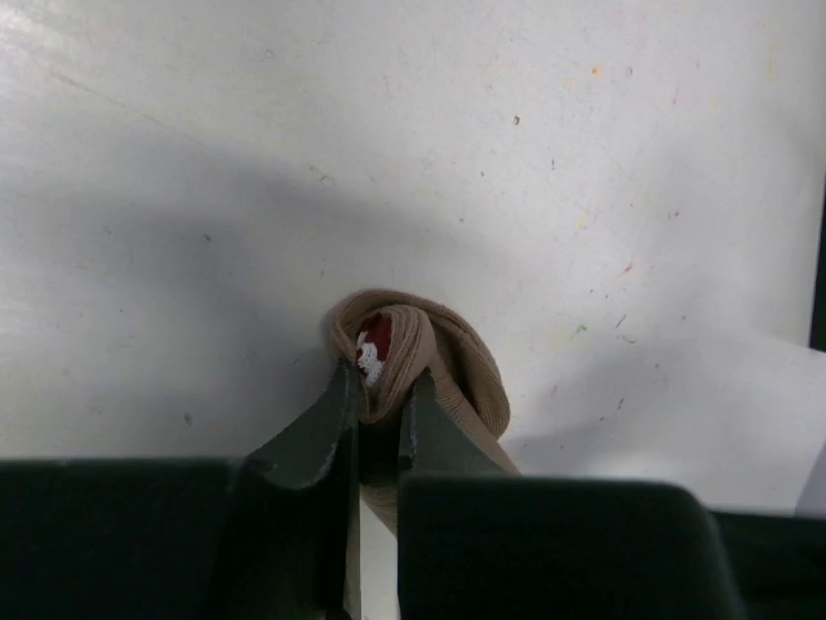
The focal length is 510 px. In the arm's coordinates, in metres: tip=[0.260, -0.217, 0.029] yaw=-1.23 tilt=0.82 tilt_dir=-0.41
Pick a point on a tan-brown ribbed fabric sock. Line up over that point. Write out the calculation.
Tan-brown ribbed fabric sock: at (431, 339)
Where the gripper would land: (354, 350)
Gap right in the image ≈ 0.011 m
Gap up in the image ≈ 0.010 m
Image right, in the arm's axes = (cos(yaw), sin(yaw)) = (cos(-1.23), sin(-1.23)) = (0.334, -0.942)
Image up, in the arm's axes = (-sin(yaw), cos(yaw)) = (0.942, 0.334)
Move = gap right × image right + gap up × image up = 0.011 × (0.334, -0.942) + 0.010 × (0.942, 0.334) = (0.013, -0.007) m
New position = tip + move = (0.260, -0.217) + (0.013, -0.007) = (0.273, -0.224) m
Distance to move = √(0.013² + (-0.007)²) = 0.015 m
Already lined up (within 0.02 m)? 0.015 < 0.02, so yes
